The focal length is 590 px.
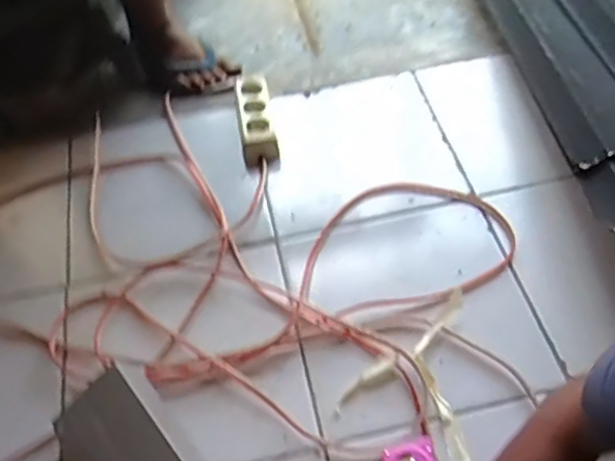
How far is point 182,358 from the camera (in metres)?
0.730

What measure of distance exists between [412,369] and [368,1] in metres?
0.803

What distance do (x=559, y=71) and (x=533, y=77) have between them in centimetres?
3.8

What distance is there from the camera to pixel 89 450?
625 millimetres

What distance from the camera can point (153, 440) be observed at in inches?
23.89

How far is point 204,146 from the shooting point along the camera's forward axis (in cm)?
96.9

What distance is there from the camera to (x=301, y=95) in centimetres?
100.8

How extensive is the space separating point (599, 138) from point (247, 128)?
50.2cm

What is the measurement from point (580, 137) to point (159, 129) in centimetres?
65.4

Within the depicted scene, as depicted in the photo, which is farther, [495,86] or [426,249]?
[495,86]

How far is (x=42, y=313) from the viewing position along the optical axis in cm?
78.9

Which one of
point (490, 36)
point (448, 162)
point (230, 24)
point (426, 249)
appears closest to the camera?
point (426, 249)

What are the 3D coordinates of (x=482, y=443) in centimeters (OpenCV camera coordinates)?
(19.6, 23.9, 65.2)

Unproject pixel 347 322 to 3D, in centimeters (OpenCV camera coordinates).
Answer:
(5.0, 11.4, 72.8)

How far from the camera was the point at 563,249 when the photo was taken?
2.605 ft

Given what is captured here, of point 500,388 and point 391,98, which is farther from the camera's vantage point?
point 391,98

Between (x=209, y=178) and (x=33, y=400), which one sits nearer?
(x=33, y=400)

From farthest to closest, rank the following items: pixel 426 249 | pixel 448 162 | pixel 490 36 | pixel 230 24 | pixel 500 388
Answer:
pixel 230 24
pixel 490 36
pixel 448 162
pixel 426 249
pixel 500 388

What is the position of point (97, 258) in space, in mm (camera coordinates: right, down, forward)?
(-301, 39, 845)

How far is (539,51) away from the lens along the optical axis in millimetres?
922

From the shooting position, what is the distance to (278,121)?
100.1cm

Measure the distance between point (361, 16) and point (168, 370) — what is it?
2.581 feet

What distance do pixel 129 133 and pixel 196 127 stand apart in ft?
0.369
